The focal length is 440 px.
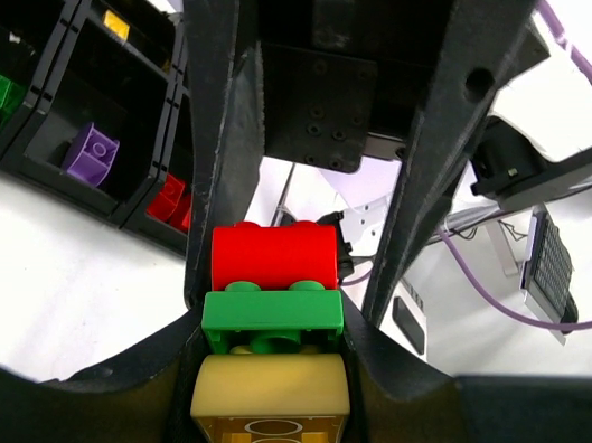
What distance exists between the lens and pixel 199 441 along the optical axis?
0.311 feet

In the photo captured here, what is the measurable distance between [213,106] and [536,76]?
0.923 feet

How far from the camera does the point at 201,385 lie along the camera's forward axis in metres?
0.085

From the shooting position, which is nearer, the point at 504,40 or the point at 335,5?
the point at 504,40

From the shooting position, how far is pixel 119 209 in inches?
17.08

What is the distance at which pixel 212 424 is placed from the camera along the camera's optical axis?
85 millimetres

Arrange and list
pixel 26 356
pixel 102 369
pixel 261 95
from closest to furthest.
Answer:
1. pixel 102 369
2. pixel 261 95
3. pixel 26 356

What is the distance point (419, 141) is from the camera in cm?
11.6

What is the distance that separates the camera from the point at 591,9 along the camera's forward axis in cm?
63.2

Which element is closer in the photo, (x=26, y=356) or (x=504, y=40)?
(x=504, y=40)

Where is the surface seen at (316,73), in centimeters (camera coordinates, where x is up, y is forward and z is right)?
(5.0, 14.9, 0.7)

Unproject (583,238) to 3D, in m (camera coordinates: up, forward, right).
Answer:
(-0.040, 1.001, 0.665)

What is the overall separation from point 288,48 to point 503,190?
1.197 feet

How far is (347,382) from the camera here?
0.263 feet

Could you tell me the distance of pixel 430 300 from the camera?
4.026 ft

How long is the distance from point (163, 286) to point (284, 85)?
0.394 m

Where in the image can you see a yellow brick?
[116, 24]

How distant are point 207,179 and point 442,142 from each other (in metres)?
0.065
